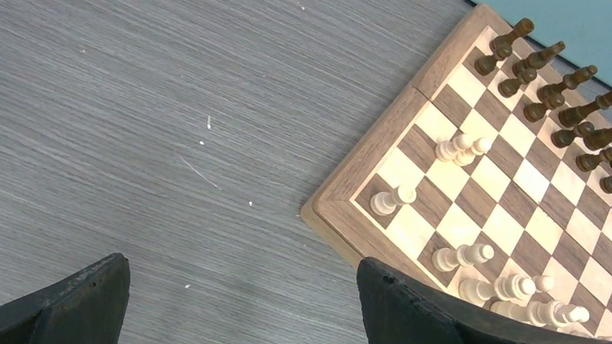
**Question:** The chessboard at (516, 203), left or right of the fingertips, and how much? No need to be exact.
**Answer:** Close to 22 cm to the right.

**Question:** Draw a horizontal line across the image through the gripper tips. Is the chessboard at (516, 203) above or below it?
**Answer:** The chessboard at (516, 203) appears above the gripper tips in the image.

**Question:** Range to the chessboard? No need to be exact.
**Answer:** 31 cm, roughly.

